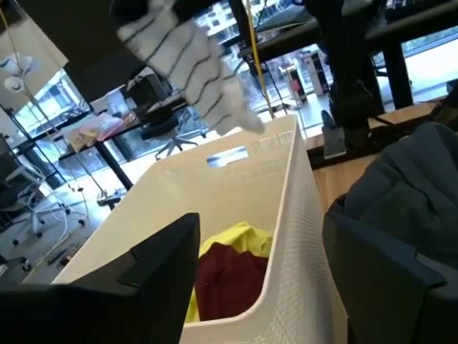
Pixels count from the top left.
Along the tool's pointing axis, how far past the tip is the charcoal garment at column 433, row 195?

13.1 cm

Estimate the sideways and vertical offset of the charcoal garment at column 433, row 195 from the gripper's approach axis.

Right: 15.1 cm; down: 4.4 cm

